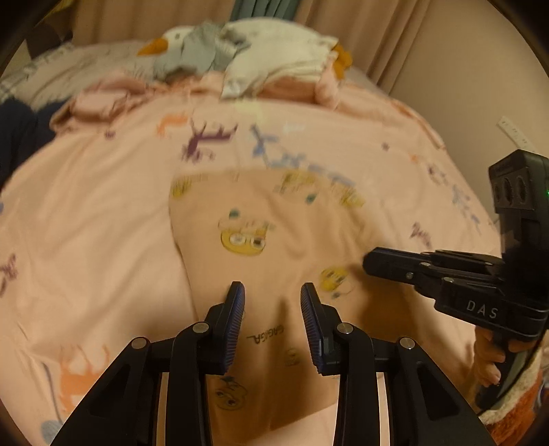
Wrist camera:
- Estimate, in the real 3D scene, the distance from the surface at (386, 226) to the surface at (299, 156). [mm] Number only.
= 166
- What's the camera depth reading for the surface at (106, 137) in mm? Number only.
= 240
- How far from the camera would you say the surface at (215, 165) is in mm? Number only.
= 254
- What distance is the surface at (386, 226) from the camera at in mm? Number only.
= 268
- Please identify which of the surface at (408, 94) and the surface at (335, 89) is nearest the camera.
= surface at (335, 89)
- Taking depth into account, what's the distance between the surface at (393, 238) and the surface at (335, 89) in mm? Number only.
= 391
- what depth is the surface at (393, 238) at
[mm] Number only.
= 258
